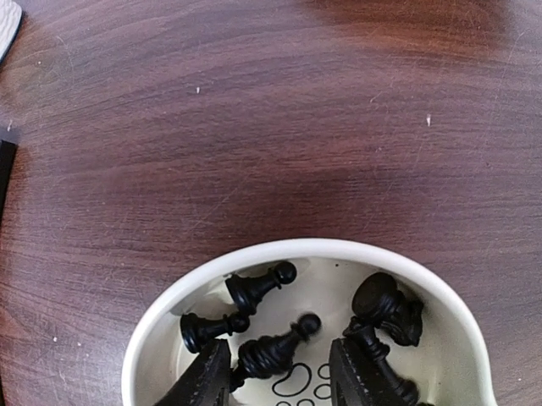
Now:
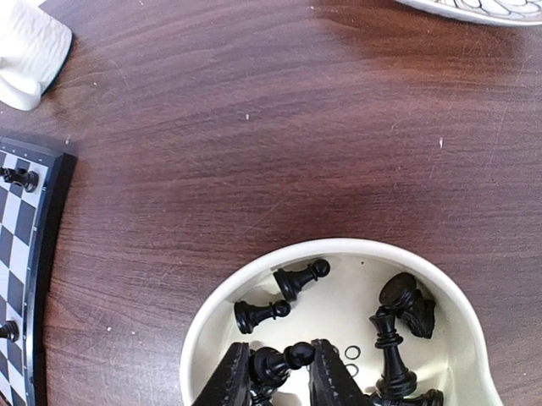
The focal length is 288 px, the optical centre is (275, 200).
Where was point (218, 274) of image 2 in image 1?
[165, 278]
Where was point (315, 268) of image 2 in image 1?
[278, 273]
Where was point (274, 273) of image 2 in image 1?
[227, 280]
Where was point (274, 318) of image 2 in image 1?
[230, 334]
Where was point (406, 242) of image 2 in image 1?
[390, 238]
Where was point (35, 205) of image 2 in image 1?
out of view
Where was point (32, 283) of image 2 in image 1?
out of view
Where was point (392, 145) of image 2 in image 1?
[371, 121]
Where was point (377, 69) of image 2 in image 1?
[352, 36]
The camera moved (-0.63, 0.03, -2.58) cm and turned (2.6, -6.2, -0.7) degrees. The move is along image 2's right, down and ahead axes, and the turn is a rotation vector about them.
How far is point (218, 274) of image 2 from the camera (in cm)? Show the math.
Match in image 1: (165, 278)
Lens distortion: too large to triangulate
Depth by eye ~ 14.6 cm
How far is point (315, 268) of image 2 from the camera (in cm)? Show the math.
Match in image 1: (278, 273)
Lens distortion: small
Without the rotation = (278, 273) rotated by (-2.6, 6.2, 0.7) degrees = (309, 288)
Shift in y = 288 - 268 = 20 px
Pixels from centre = 288 - 200 = 88 px
Depth = (focal length * move down - pixels from centre * move ahead) / shift = (288 * 0.03 - 88 * (-2.58)) / 20 = (8.64 - (-227.04)) / 20 = 235.68 / 20 = 11.8 cm
